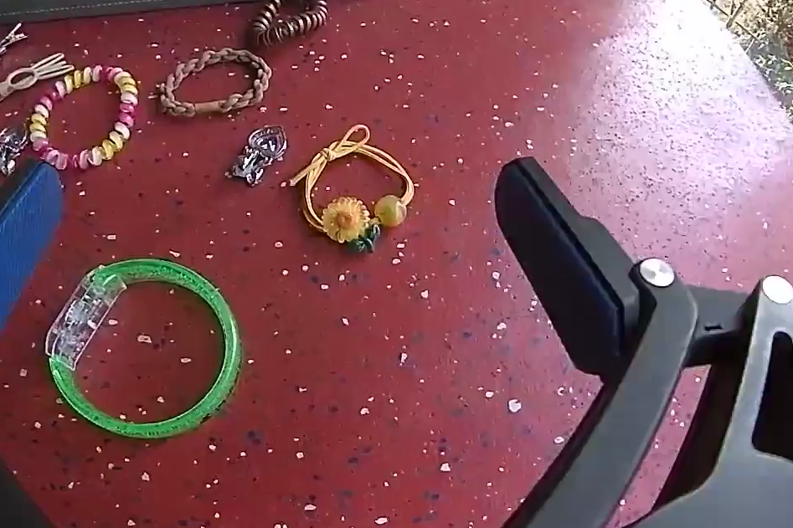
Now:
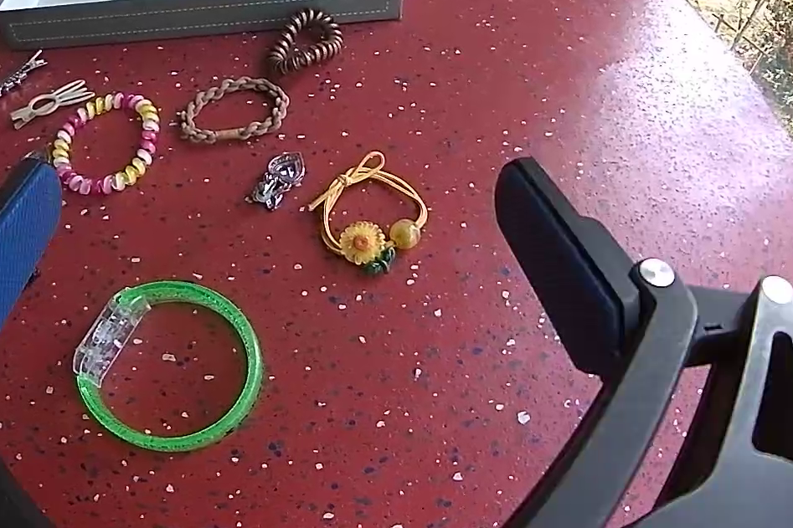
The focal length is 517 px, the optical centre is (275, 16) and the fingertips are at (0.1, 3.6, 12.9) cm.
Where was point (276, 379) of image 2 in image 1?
[255, 363]
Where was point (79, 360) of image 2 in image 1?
[52, 341]
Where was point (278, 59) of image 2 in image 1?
[261, 31]
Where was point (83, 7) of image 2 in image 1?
out of view
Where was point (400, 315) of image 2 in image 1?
[385, 296]
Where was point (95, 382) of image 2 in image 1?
[68, 365]
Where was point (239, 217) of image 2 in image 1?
[218, 193]
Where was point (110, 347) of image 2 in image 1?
[84, 328]
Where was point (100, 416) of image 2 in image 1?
[73, 400]
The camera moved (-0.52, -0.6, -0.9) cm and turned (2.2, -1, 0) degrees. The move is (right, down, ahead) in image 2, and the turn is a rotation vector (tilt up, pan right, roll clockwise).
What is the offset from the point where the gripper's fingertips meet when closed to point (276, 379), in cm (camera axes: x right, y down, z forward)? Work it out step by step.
Match in image 1: (255, 363)
Lens distortion: too large to triangulate
Depth ≈ 16.4 cm
Right of the camera ≈ 0.0 cm
Down from the camera ≈ 14.1 cm
From the fingertips = (right, down, depth) − fingertips = (0.0, 14.1, 16.4) − (0.1, 3.6, 12.9) = (-0.1, 10.5, 3.5) cm
Would closing now pinch that exact spot? no
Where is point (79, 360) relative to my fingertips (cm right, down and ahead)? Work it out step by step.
Match in image 1: (52, 341)
Lens distortion: too large to triangulate
Depth ≈ 15.7 cm
Right of the camera ≈ -7.6 cm
Down from the camera ≈ 13.3 cm
From the fingertips = (right, down, depth) − fingertips = (-7.6, 13.3, 15.7) − (0.1, 3.6, 12.9) = (-7.7, 9.7, 2.8) cm
Would closing now pinch that exact spot? no
